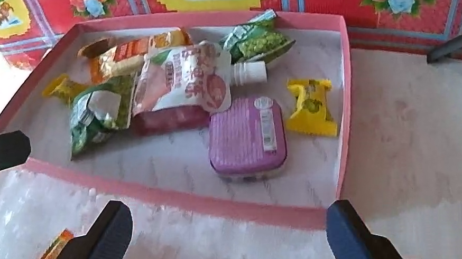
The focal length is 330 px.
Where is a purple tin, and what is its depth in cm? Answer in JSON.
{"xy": [246, 135], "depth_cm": 19.8}
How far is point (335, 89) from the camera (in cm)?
22.9
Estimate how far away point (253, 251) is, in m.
0.17
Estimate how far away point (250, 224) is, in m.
0.18
